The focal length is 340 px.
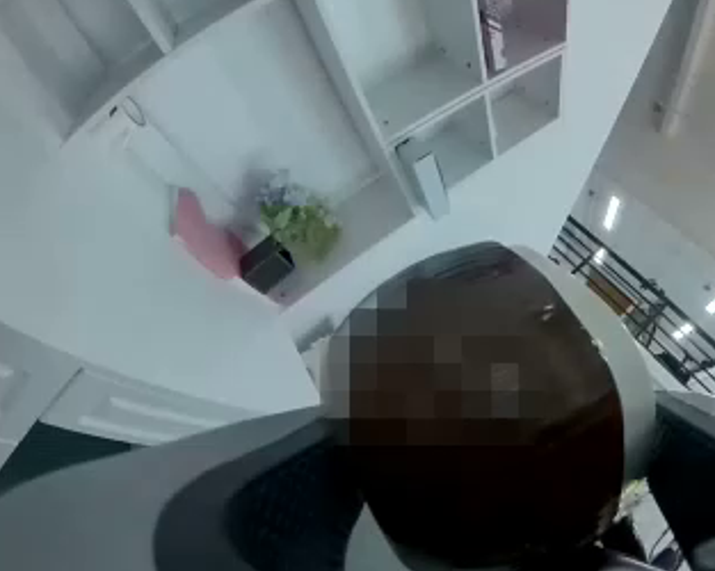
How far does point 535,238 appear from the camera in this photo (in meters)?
2.213

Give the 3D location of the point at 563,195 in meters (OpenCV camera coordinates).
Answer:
(1.331, -0.598, 1.941)

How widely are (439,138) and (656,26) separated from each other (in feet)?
5.042

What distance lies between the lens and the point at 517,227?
1945mm

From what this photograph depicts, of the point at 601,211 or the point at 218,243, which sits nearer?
the point at 218,243

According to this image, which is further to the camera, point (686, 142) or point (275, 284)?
point (686, 142)

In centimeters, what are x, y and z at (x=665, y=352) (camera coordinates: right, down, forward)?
(406.5, 112.4, 344.1)

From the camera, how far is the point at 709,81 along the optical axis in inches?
101.99

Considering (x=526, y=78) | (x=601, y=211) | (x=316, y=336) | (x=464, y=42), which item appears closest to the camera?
(x=464, y=42)

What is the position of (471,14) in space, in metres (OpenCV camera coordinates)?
(0.213, -0.628, 0.626)

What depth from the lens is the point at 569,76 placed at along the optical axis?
1143 millimetres

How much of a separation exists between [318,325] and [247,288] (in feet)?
2.228

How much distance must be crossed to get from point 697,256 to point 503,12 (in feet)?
20.221

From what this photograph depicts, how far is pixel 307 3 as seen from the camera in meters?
0.599

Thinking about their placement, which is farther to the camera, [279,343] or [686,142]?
[686,142]

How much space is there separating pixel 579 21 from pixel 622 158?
18.452 feet

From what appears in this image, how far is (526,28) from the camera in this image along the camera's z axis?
32.51 inches

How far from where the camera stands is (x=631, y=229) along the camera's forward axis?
194.04 inches

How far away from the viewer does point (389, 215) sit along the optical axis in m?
1.108

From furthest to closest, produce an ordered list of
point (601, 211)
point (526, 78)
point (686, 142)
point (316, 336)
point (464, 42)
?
point (601, 211), point (686, 142), point (316, 336), point (526, 78), point (464, 42)

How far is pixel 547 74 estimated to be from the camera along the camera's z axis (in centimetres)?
88.1

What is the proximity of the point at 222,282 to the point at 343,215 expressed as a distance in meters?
0.447

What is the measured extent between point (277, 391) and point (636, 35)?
2161mm
